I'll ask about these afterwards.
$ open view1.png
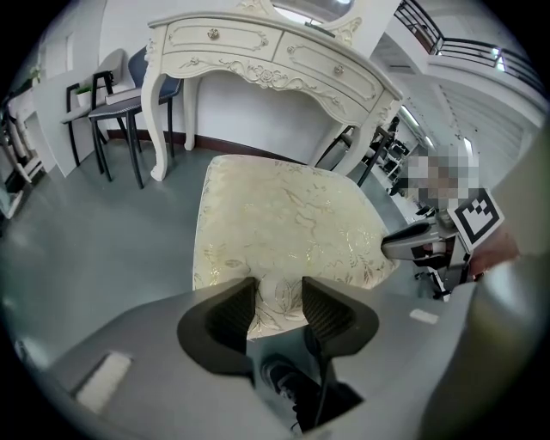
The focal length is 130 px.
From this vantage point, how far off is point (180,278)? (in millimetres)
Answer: approximately 391 millimeters
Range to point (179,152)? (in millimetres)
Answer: approximately 746 millimeters
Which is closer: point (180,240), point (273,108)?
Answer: point (180,240)
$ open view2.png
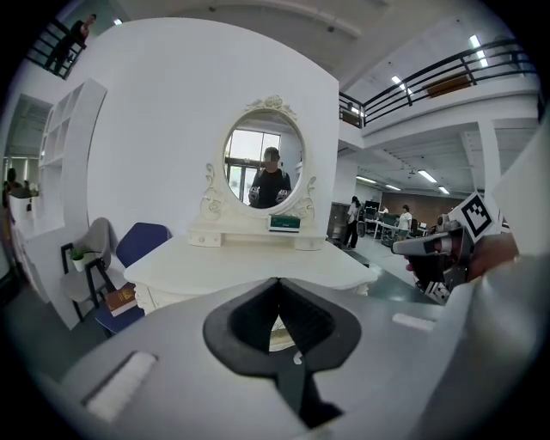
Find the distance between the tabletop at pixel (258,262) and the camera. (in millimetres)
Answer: approximately 512 millimeters
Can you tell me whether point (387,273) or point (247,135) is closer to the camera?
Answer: point (247,135)
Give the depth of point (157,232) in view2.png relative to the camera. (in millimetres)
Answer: approximately 604 millimeters
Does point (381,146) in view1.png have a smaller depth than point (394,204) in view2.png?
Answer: yep
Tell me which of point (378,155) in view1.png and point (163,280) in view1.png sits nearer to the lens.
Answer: point (163,280) in view1.png
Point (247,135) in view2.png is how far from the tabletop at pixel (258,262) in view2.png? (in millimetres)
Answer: approximately 654 millimeters
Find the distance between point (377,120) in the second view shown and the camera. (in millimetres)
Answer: approximately 1859 millimeters
